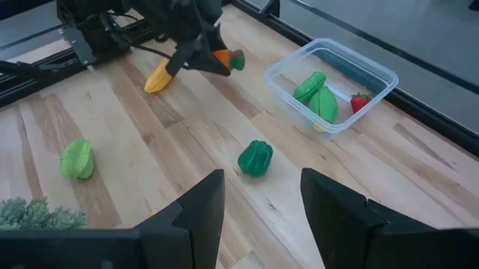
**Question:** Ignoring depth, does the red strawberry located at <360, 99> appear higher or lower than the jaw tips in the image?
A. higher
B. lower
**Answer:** A

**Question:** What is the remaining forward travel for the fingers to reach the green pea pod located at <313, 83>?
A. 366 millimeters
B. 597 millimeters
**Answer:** A

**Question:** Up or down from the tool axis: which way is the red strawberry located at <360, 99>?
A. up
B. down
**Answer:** B

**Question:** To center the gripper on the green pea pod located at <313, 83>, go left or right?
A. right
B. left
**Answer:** A

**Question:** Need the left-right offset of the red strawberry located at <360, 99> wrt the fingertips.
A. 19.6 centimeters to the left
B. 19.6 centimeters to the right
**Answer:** B

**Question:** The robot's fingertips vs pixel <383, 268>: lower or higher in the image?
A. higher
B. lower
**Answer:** A

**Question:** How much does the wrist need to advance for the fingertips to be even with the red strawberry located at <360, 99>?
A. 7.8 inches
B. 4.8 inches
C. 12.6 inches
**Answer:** C

